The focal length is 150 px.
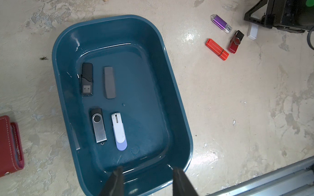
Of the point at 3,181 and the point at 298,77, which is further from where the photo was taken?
the point at 298,77

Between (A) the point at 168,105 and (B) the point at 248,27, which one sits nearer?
(A) the point at 168,105

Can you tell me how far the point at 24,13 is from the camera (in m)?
0.255

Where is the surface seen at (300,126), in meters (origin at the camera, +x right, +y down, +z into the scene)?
(0.336, 0.061, 0.377)

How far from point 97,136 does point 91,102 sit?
0.054 meters

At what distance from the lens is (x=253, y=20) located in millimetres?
361

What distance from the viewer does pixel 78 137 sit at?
0.699ft

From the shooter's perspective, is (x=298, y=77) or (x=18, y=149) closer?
(x=18, y=149)

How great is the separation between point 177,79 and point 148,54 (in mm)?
74

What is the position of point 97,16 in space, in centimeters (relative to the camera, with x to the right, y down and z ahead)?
(-11.7, -14.9, 28.5)

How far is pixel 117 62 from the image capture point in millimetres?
281

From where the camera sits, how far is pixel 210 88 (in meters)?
0.327

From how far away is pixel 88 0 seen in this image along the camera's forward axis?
0.285 meters

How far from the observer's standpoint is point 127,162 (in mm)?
266

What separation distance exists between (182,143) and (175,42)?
0.192 metres

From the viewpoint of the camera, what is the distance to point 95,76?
0.883 feet

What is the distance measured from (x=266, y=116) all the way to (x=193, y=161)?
198mm
